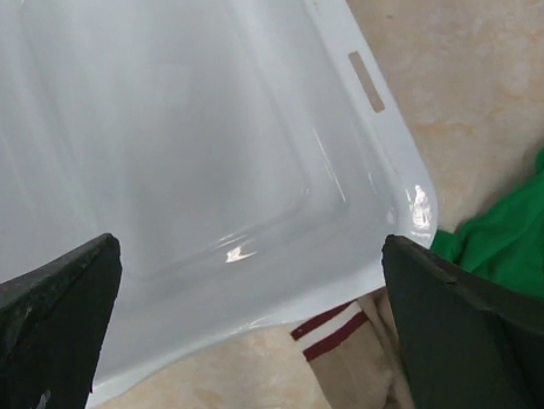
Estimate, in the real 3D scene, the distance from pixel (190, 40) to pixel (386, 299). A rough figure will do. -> 29cm
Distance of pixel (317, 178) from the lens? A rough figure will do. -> 41cm
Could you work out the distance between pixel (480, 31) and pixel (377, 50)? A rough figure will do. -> 9cm
